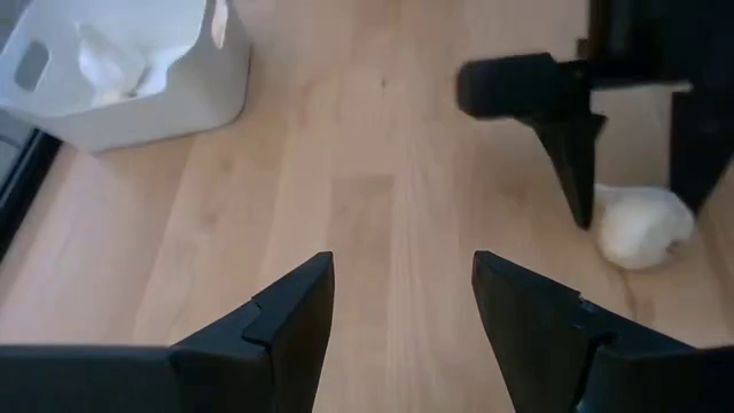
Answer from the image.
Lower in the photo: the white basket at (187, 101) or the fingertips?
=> The fingertips.
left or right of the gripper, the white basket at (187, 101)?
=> left
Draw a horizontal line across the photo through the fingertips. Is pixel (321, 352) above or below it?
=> Below.
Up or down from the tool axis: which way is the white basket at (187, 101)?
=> up
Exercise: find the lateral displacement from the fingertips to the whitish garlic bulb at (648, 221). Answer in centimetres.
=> right 14.2
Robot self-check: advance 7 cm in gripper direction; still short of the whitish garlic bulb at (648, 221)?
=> Yep.
